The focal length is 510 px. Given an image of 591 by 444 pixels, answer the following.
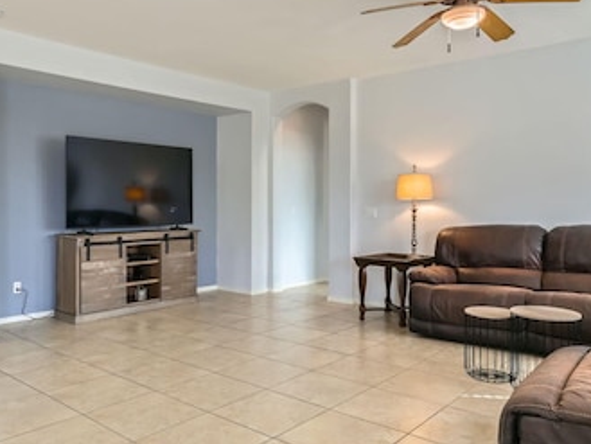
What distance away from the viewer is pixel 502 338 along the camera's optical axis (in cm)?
410

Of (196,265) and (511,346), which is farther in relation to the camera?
(196,265)

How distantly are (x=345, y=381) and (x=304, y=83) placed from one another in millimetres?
3952

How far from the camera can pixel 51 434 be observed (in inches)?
101

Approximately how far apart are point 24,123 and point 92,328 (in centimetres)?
215

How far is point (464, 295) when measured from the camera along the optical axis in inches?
168

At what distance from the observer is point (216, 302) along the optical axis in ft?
20.0

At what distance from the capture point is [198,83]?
19.1 feet

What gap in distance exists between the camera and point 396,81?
5.69 meters

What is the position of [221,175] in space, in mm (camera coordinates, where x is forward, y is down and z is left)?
(6989, -644, 1014)

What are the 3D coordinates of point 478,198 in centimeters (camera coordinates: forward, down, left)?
(519, -24, -182)

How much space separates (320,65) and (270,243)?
98.3 inches

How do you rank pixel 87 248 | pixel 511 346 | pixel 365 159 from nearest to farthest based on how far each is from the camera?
1. pixel 511 346
2. pixel 87 248
3. pixel 365 159

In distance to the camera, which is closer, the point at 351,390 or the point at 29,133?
the point at 351,390

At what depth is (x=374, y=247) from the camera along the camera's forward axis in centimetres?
589

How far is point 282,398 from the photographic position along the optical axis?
3064 mm

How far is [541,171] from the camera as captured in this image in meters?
4.84

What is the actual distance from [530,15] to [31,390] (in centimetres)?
441

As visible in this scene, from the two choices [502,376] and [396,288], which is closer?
[502,376]

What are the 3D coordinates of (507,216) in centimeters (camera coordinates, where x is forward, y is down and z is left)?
(503, -6, -204)

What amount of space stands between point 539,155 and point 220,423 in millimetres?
3812

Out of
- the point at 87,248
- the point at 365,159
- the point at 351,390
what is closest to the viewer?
the point at 351,390

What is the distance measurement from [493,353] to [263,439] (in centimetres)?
232
